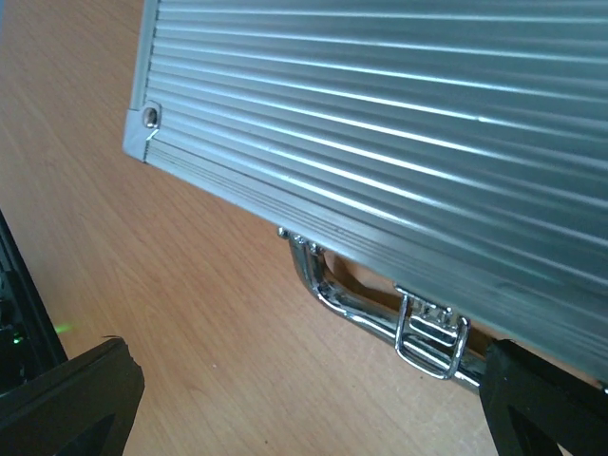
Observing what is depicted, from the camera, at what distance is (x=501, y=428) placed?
3.29 inches

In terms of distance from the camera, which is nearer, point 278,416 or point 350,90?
point 350,90

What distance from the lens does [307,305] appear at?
0.516 ft

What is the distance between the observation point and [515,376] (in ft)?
0.255

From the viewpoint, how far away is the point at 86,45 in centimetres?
27.8

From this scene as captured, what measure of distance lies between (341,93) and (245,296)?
0.132 meters

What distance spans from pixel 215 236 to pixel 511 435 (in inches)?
5.94

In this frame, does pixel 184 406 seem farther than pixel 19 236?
No

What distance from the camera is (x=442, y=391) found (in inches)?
4.84

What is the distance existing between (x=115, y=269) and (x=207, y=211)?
0.371 ft

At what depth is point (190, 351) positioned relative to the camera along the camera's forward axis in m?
0.210

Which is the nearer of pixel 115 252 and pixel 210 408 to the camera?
pixel 210 408

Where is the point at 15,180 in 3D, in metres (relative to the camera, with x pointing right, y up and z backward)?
(-0.310, 0.051, -0.395)

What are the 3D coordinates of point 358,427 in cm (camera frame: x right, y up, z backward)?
(2.1, -7.8, -14.4)

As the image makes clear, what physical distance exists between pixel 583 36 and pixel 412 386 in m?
0.115

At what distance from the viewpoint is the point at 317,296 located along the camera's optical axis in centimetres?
14.0

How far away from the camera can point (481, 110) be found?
2.15 inches

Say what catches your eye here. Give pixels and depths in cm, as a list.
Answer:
- case [398, 123]: 6.2 cm
- curved chrome bar [347, 293]: 13.7 cm
- chrome latch [432, 337]: 11.1 cm
